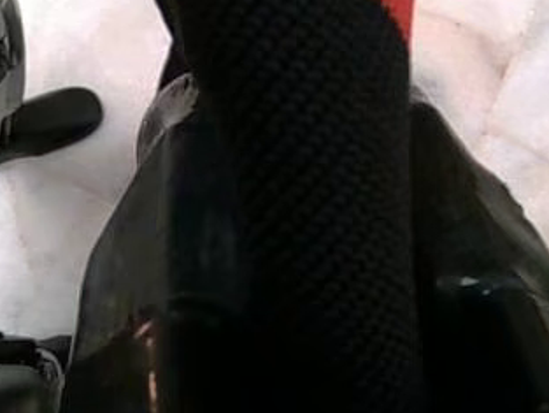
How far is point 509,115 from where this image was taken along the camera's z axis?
91.7cm

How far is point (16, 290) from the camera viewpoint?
0.801 metres

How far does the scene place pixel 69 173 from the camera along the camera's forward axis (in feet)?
2.714

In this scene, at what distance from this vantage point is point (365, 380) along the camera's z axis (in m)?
0.061

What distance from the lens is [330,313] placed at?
2.31 inches

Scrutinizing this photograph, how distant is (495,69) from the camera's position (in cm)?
92.4

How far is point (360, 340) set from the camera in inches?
2.35

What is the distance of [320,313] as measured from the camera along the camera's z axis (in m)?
0.059
